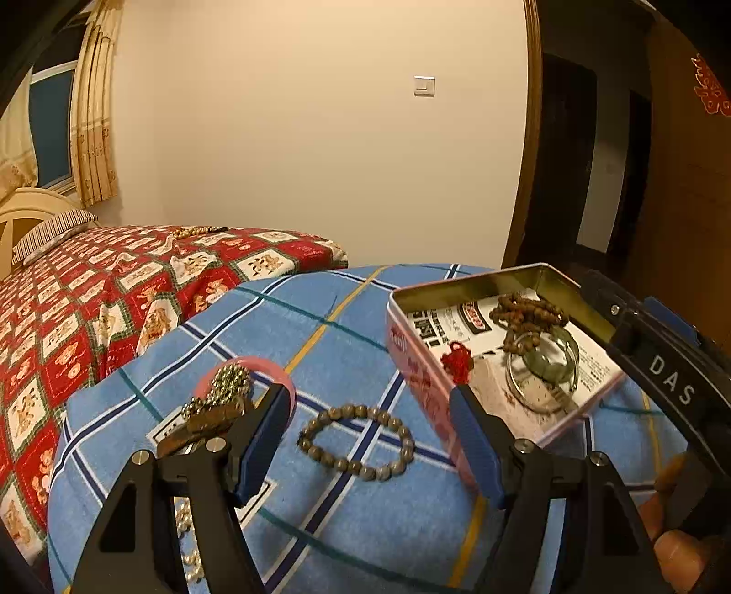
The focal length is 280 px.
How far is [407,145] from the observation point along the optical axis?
3.467 feet

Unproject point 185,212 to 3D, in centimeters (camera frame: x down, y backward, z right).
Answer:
(-74.0, -161.5, -131.8)

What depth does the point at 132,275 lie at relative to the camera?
0.331 meters

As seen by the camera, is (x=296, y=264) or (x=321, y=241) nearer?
(x=296, y=264)

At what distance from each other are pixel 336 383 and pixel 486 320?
154mm

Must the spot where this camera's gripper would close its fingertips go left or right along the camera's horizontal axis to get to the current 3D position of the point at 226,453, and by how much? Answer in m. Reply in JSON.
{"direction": "left", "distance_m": 0.042}

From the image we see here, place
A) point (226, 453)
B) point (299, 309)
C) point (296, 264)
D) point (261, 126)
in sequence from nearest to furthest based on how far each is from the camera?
point (226, 453) < point (299, 309) < point (296, 264) < point (261, 126)

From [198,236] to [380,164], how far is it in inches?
35.92

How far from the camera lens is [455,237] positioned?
1.227m

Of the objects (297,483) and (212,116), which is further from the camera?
(212,116)

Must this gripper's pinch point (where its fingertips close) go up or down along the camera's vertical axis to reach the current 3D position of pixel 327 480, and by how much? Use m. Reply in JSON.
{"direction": "down", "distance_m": 0.059}

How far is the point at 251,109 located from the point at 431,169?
40.09 inches

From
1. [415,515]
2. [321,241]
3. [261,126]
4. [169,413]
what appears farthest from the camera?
[261,126]

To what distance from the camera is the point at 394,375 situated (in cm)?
20.9

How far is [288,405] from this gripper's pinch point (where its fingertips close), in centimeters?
3.9

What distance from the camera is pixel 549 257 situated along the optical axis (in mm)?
2223

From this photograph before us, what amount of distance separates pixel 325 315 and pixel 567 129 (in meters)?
2.976

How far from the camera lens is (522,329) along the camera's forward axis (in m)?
0.208

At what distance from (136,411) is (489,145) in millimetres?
1309

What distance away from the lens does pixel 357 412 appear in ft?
0.576

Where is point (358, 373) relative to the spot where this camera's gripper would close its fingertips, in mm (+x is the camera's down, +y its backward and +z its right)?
(9, -77, -7)

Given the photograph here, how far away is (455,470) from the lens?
14.5 cm

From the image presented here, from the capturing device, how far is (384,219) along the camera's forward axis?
1.284m

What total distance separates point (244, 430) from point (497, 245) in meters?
1.320

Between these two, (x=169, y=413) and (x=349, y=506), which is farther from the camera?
(x=169, y=413)

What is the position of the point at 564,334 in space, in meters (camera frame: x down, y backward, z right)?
(0.016, -0.197, 0.166)

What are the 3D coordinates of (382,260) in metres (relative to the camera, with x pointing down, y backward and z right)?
(-0.277, -1.409, 0.070)
